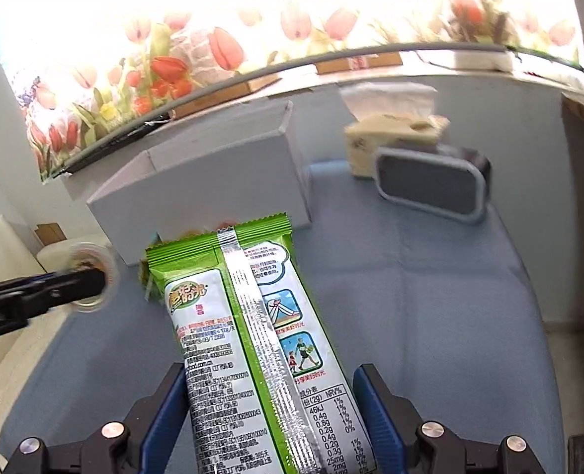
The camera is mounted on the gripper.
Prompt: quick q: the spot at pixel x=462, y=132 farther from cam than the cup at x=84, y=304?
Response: yep

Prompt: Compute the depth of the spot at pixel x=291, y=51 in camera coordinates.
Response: 50.3 cm

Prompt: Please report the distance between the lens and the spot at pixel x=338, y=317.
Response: 24.3 cm

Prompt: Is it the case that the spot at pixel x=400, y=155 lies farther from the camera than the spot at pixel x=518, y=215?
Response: nope

